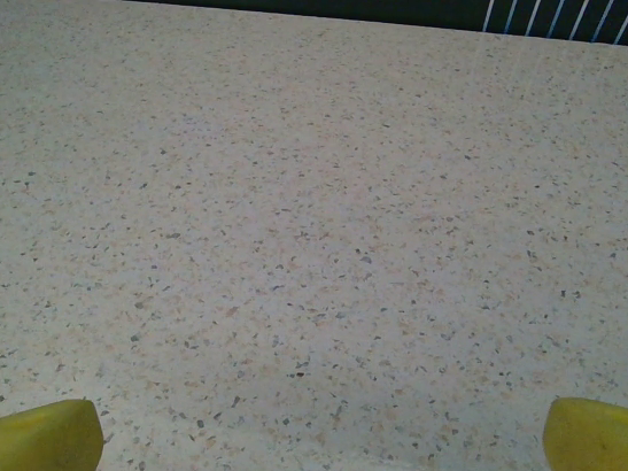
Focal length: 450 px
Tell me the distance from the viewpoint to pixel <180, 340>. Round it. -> 19 cm
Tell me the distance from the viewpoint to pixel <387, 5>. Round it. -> 41 cm
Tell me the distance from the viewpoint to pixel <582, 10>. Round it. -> 38 cm
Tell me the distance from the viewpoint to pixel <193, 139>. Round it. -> 29 cm
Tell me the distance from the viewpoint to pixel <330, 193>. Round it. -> 26 cm
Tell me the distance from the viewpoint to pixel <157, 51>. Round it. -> 38 cm
